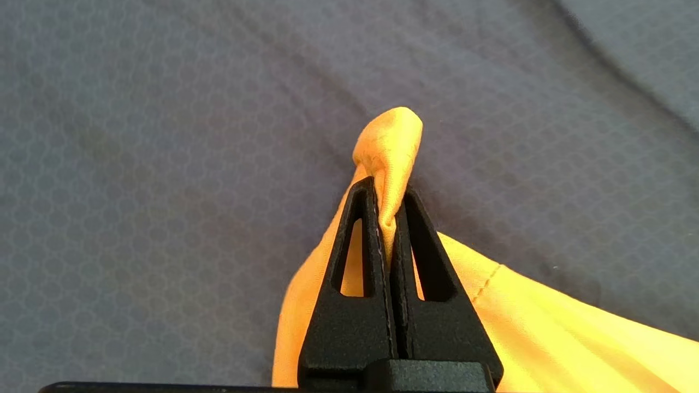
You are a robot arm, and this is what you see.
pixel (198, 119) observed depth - 14.9 cm
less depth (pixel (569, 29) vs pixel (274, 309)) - Pixel (274, 309)
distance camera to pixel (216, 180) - 14.6 cm
